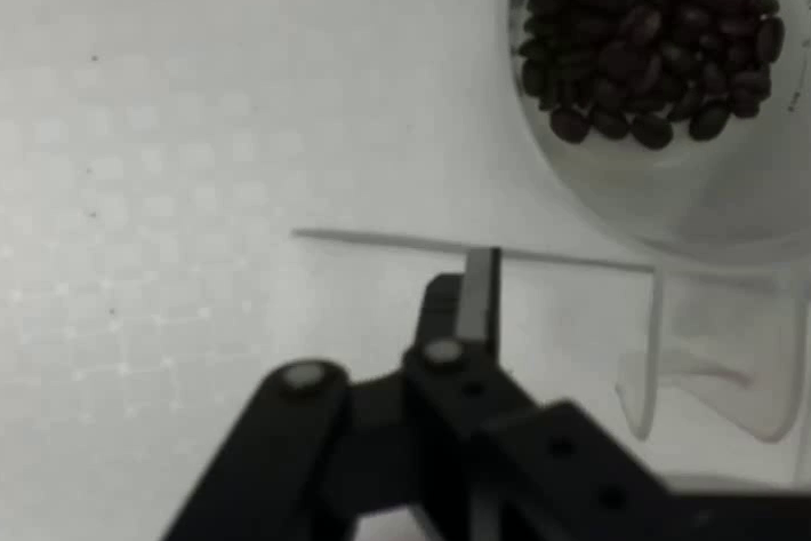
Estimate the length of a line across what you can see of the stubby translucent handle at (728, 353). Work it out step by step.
True size ~ 4.8 cm
Edges: (636, 352), (806, 355)
Apparent size = sqrt((806 - 636)**2 + (355 - 352)**2) = 170 px
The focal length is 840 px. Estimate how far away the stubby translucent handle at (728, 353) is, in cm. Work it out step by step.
Distance = focal length * true size / apparent size = 840 * 4.8 / 170 = 23.7 cm
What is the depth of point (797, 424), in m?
0.237
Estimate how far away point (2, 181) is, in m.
0.219
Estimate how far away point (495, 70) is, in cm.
22.1
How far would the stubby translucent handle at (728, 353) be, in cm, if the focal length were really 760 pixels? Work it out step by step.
Distance = focal length * true size / apparent size = 760 * 4.8 / 170 = 21.5 cm
